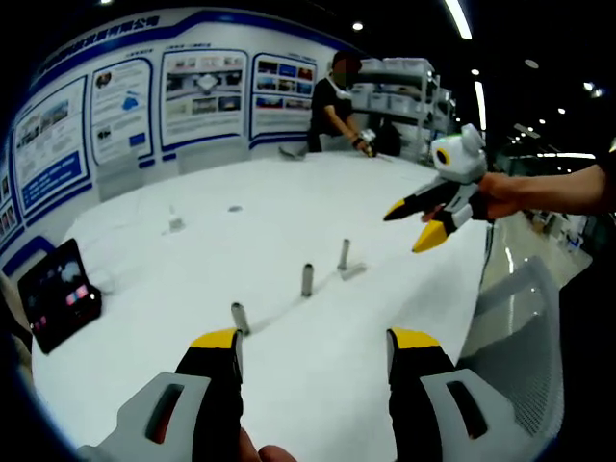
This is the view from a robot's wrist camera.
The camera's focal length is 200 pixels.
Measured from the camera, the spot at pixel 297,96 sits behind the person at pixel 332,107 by 91.4cm.
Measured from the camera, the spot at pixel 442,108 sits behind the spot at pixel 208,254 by 196.4cm.
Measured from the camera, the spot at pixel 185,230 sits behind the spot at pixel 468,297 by 13.9cm.
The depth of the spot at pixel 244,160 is 109.9cm.
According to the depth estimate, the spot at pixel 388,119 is 245.4cm from the camera.
